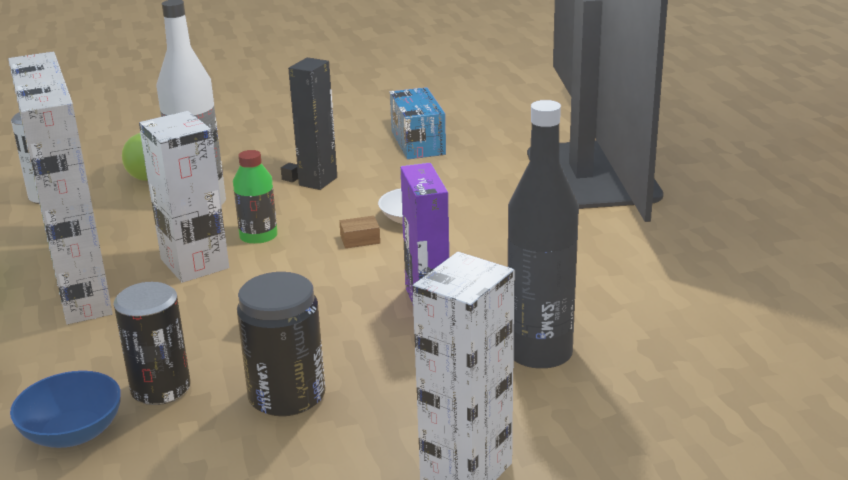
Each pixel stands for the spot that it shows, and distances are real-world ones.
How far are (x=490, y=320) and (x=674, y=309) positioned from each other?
0.438 meters

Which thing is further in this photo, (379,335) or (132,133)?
(132,133)

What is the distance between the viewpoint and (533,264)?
3.898ft

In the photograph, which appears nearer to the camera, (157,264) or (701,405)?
(701,405)

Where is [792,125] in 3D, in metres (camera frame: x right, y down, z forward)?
(0.611, -0.190, 1.840)

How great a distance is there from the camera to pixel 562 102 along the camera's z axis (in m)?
1.960

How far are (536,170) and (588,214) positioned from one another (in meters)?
0.437

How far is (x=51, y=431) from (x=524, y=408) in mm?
500

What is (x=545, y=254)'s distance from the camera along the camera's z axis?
3.870 feet

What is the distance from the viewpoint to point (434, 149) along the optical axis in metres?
1.766

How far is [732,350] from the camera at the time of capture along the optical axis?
1270mm

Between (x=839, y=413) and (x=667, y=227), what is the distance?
17.14 inches

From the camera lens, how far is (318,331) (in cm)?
116.9

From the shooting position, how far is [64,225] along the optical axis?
1.303m

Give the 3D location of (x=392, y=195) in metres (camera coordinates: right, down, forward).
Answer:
(-0.045, -0.064, 1.603)

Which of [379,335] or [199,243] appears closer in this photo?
[379,335]

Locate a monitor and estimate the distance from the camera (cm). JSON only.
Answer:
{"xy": [611, 98], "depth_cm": 152.4}

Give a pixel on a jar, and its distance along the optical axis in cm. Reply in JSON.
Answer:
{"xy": [281, 343], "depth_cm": 113.5}

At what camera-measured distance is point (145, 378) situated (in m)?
1.189
